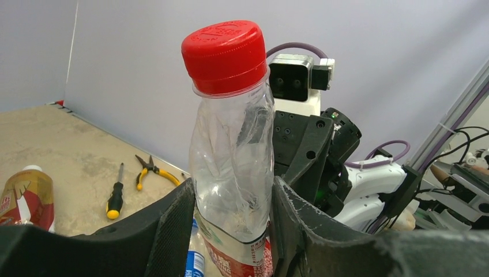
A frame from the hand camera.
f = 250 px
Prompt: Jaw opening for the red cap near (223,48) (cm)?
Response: 3.3 centimetres

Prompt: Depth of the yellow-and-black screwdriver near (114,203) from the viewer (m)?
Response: 0.491 metres

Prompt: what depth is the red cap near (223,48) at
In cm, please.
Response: 9.2 centimetres

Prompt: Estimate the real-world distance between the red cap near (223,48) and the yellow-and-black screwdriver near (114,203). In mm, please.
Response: 501 millimetres

